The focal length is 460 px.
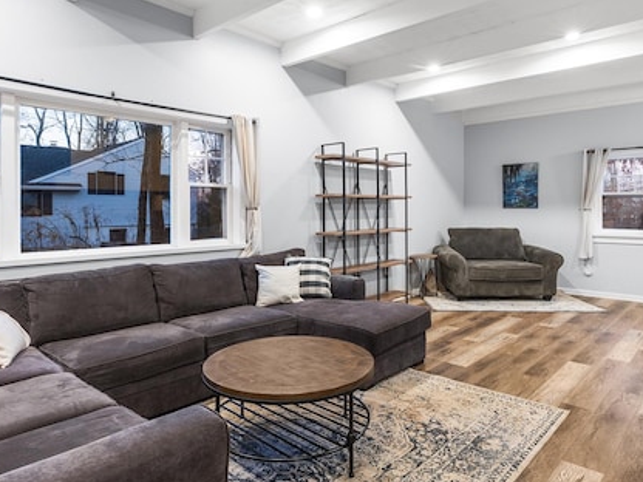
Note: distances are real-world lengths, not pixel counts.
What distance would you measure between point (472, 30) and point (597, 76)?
6.49 feet

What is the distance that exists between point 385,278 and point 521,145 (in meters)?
2.97

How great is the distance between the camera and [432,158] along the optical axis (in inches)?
256

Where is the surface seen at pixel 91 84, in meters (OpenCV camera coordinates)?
(-1.59, -1.10, 3.29)

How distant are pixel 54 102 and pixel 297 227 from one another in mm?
2314

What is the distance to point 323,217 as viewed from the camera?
4944 mm

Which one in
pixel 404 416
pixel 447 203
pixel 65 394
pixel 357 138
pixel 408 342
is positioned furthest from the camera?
pixel 447 203

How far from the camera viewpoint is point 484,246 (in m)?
6.35

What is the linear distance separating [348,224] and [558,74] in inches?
115

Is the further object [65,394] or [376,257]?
[376,257]

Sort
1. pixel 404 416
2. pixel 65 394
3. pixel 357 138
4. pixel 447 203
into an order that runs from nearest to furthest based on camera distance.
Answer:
pixel 65 394 < pixel 404 416 < pixel 357 138 < pixel 447 203

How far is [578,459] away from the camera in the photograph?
86.4 inches

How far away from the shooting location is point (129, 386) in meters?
2.59

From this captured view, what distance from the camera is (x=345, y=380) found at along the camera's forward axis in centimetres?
207

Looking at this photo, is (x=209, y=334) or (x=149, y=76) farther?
(x=149, y=76)

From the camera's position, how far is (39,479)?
111 centimetres

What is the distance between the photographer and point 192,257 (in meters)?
3.97

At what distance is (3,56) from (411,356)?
11.0 feet

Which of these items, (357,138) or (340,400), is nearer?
(340,400)

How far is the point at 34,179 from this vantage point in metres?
3.25

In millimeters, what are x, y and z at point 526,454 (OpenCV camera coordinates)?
(1020, 1060, 2247)

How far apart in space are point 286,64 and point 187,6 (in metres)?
1.07

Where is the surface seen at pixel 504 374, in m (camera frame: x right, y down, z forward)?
(1.35, 0.98, 3.32)
